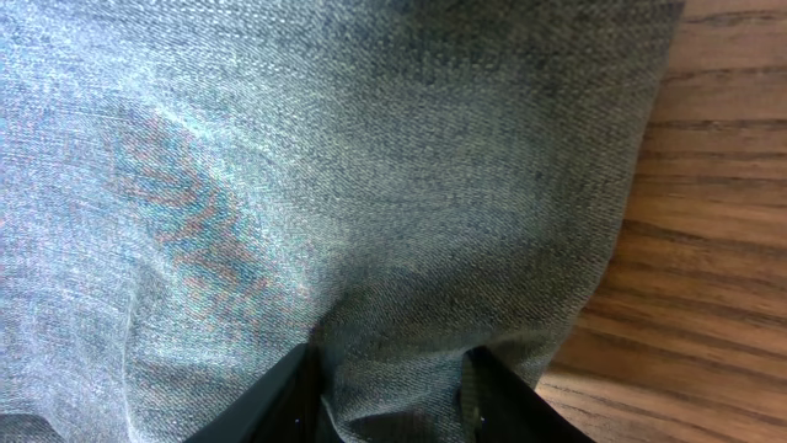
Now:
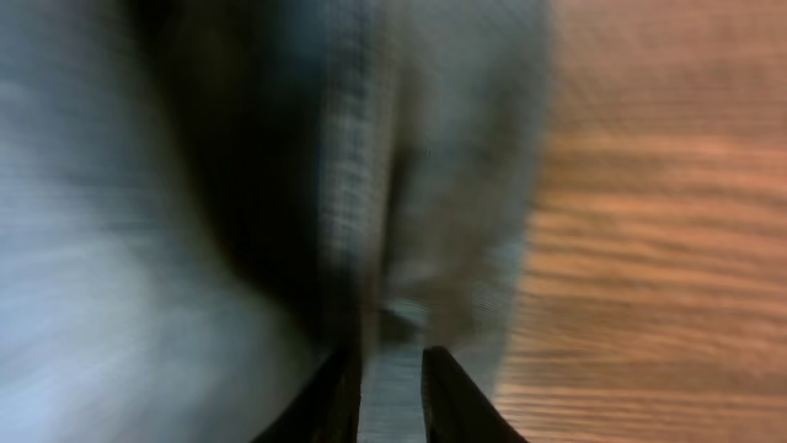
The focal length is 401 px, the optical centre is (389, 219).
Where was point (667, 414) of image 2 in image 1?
out of view
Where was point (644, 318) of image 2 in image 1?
out of view
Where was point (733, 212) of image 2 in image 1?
out of view
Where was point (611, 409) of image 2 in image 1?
out of view
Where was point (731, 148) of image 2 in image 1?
out of view
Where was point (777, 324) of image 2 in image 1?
out of view
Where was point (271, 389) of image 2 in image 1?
out of view
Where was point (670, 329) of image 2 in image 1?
out of view
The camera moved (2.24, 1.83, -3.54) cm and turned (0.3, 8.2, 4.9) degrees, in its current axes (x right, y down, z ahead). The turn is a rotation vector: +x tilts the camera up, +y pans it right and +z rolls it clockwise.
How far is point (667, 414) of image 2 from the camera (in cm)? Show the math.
Match in image 1: out of view, so can't triangulate
Estimated depth ≈ 13.8 cm
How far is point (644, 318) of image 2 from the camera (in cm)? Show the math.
Match in image 1: out of view, so can't triangulate
Estimated depth ≈ 12.7 cm
